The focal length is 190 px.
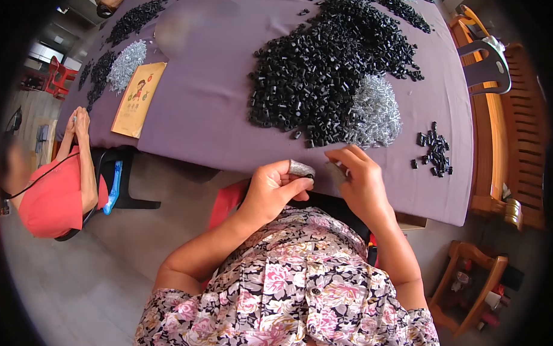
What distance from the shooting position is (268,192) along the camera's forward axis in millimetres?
258

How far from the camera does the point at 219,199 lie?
1.248 ft

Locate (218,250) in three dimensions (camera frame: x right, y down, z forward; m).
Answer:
(-0.094, 0.125, 0.271)

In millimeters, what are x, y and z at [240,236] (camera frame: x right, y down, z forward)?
(-55, 96, 266)

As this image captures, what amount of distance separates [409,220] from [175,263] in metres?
0.882

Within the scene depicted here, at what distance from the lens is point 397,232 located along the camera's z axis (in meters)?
0.244

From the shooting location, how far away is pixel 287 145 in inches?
13.14

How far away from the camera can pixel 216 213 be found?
1.216 feet

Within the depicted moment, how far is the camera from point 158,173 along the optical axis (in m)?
0.907

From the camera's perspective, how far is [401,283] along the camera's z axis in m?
0.228

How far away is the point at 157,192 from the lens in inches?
35.58

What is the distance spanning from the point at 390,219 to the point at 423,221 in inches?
26.61

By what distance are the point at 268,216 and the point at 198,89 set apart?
29.5cm

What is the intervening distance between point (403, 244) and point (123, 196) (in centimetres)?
98.2

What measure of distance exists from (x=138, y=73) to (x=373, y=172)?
618mm

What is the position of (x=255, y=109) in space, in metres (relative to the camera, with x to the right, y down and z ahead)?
(-0.039, -0.120, 0.331)

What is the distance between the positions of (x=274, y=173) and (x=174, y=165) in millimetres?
830

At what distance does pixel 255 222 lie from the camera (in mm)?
260
